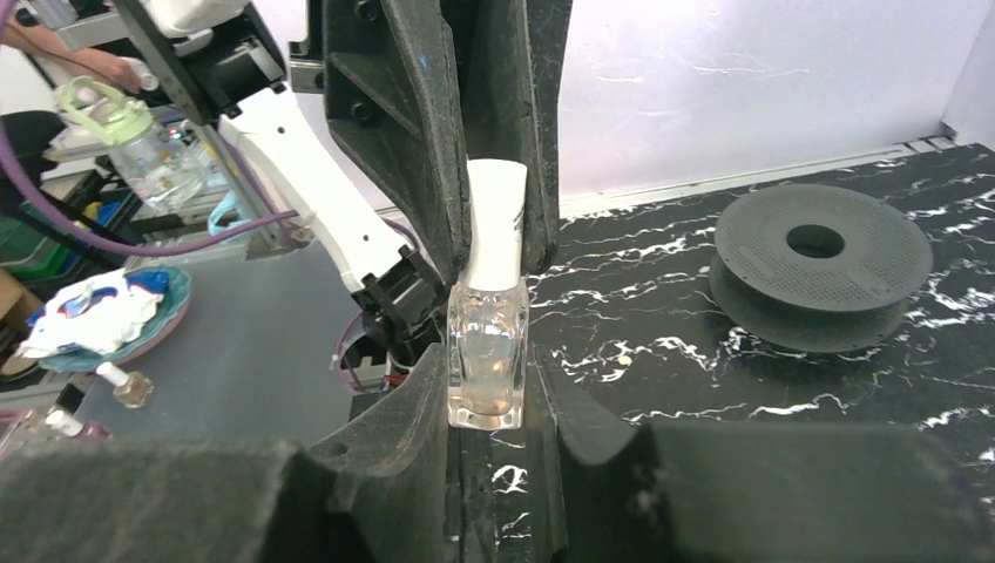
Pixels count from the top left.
farther item, the dark spool located at (820, 270) vs the small nail polish bottle located at (484, 345) ... the dark spool
the small nail polish bottle located at (484, 345) span ... 6.8 cm
true width of the small nail polish bottle located at (484, 345) ... 1.9 cm
sensor-to-white cap located at (495, 216) distance ... 12.1 cm
